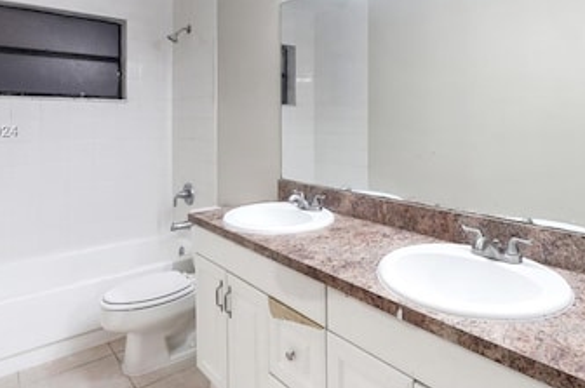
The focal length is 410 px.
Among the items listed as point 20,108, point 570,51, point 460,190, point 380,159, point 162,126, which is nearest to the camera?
point 570,51

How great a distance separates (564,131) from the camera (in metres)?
1.12

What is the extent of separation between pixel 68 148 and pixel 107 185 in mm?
353

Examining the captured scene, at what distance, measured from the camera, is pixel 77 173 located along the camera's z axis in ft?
10.1

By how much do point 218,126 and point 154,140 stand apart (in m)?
0.84

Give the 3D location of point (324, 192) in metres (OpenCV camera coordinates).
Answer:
(0.17, -0.02, 1.94)

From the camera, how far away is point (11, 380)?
243 cm

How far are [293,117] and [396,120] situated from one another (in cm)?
61

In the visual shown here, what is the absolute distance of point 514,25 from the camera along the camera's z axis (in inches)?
47.0

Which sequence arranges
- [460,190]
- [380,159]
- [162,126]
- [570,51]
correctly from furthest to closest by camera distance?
[162,126] > [380,159] > [460,190] > [570,51]

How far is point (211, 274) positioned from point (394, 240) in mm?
842

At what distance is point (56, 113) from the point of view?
9.67ft

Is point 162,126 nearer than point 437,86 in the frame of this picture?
No

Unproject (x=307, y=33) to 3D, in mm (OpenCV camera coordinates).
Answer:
(84, -809, 1979)

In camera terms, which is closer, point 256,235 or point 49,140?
point 256,235

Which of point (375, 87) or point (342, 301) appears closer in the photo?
point (342, 301)

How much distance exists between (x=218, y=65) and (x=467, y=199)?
72.7 inches

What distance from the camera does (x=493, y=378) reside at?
82 cm

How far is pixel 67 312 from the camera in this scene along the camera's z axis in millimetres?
2596

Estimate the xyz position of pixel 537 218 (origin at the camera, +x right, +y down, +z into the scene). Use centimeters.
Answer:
(75, 7, 118)

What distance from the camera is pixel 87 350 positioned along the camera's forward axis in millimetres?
2668

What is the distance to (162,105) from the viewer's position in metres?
3.32

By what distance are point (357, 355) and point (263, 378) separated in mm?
569
